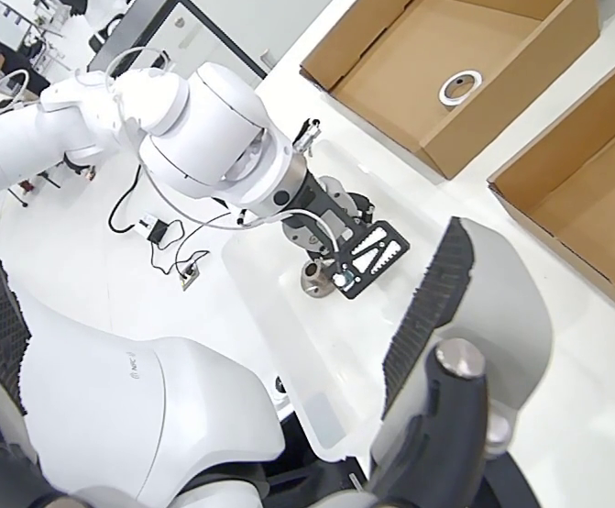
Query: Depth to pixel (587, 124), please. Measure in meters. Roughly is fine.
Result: Around 0.40 meters
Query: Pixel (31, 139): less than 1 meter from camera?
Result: Yes
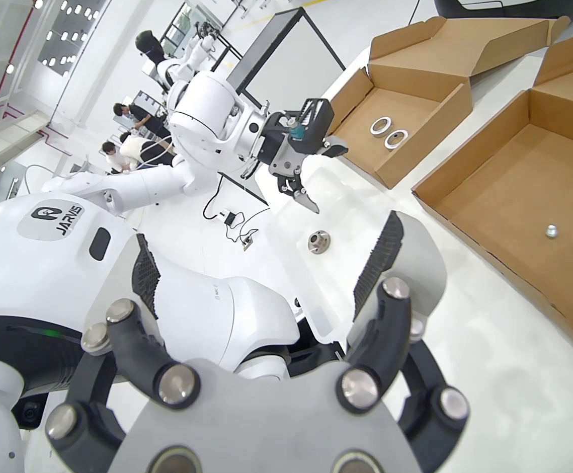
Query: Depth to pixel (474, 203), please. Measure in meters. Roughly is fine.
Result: Around 0.38 meters
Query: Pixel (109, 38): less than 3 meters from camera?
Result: No
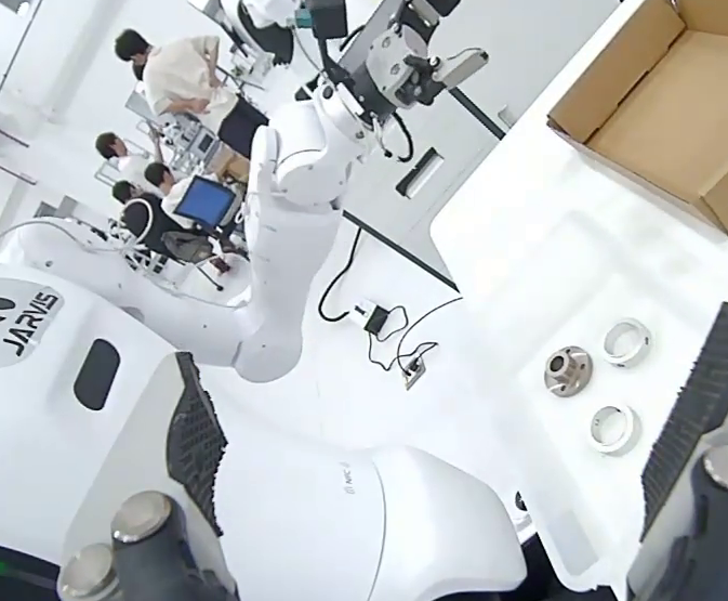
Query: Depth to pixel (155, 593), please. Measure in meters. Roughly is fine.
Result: Around 0.07 meters
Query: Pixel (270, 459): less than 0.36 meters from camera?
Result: No
